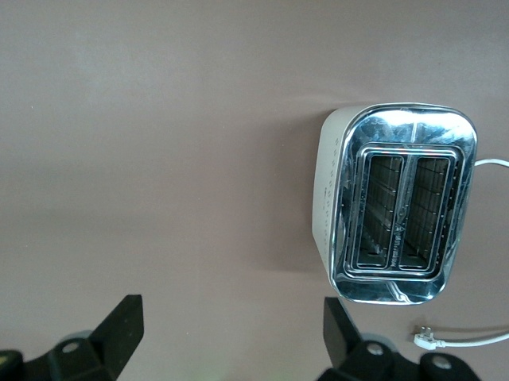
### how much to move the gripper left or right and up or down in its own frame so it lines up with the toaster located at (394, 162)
right by 177 mm; up by 71 mm

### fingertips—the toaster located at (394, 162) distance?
282 mm

